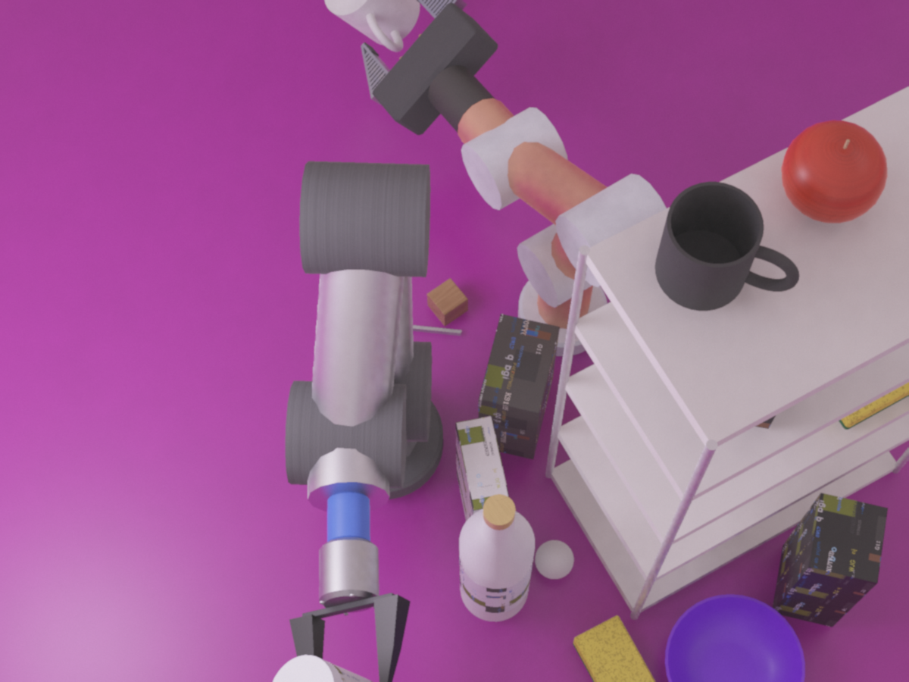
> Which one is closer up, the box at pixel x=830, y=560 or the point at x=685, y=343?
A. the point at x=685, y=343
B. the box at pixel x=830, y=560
A
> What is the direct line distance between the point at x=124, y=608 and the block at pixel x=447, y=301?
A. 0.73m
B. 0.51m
B
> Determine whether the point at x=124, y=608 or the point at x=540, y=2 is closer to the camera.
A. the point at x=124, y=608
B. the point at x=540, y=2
A
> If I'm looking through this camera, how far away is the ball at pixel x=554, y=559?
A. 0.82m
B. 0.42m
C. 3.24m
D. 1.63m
D
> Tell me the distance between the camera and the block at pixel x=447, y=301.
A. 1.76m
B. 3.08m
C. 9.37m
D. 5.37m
A
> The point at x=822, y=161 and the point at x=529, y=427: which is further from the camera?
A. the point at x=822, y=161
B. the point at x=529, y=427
B
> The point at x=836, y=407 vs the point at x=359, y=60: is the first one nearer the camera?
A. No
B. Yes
B
